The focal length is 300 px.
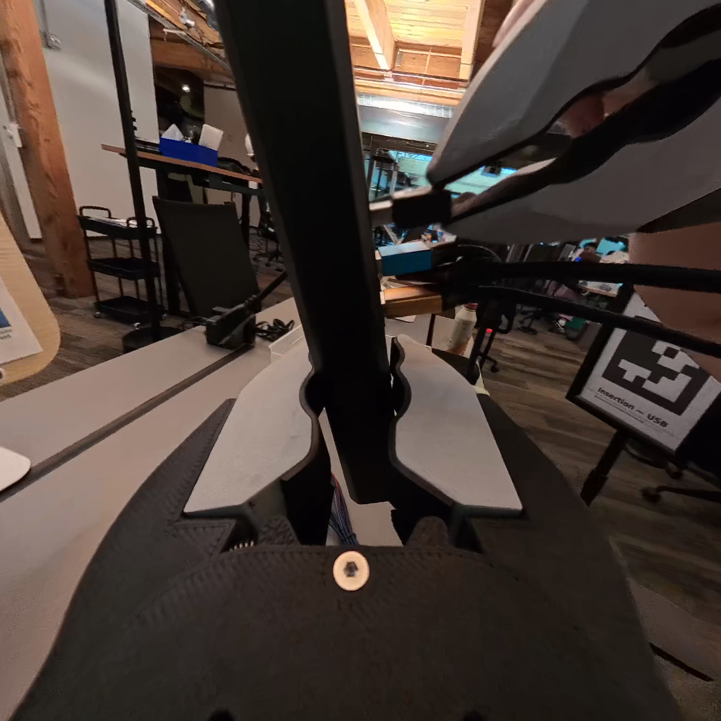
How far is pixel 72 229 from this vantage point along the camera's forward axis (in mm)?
2299

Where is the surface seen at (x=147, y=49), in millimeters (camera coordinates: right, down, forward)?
(-2975, -4342, 4216)

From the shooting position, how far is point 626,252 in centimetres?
364.7

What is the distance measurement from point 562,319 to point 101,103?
6.696 meters

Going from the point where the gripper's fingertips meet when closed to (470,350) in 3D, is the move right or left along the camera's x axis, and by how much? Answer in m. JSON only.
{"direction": "right", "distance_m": 0.393}

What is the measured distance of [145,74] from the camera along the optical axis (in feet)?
13.980

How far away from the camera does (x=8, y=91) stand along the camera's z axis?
1.885 meters

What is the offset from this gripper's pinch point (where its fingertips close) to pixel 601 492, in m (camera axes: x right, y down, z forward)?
(1.236, 0.684, 1.407)

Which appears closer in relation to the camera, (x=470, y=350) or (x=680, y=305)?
(x=680, y=305)

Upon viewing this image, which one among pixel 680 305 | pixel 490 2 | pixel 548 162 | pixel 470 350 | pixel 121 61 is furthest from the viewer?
pixel 490 2

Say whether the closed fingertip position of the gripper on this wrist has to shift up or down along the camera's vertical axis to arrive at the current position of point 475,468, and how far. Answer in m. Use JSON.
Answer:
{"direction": "down", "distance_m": 0.034}

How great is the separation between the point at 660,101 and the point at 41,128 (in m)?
3.234

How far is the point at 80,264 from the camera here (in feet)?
7.912

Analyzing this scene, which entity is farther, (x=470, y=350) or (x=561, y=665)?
(x=470, y=350)

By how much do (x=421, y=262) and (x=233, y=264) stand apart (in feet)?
3.918

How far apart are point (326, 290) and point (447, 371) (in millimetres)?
50

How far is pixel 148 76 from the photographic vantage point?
4317 mm

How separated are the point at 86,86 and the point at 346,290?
590.7 cm

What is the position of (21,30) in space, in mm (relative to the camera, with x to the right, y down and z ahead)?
(-2005, -1952, 1788)

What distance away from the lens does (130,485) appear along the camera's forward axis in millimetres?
360

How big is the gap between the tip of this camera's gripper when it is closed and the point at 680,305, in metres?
0.283

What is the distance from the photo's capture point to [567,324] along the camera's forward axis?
4.225 meters

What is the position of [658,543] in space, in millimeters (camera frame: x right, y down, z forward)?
(1310, 803, 1330)

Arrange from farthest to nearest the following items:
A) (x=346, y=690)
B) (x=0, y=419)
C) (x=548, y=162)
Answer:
(x=0, y=419) → (x=548, y=162) → (x=346, y=690)

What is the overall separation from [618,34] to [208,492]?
127 mm

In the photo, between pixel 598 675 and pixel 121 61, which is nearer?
pixel 598 675

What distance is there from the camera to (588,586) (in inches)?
2.02
